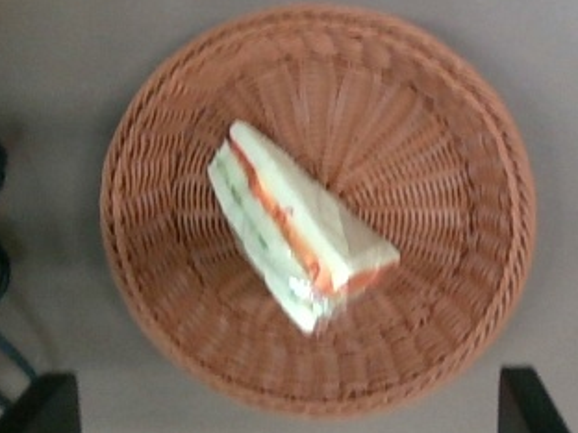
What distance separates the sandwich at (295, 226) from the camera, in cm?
~43.8 cm.
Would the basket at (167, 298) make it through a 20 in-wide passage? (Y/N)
Y.
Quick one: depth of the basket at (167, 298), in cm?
~51.7 cm.
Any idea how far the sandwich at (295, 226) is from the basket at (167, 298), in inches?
~5.6 in.
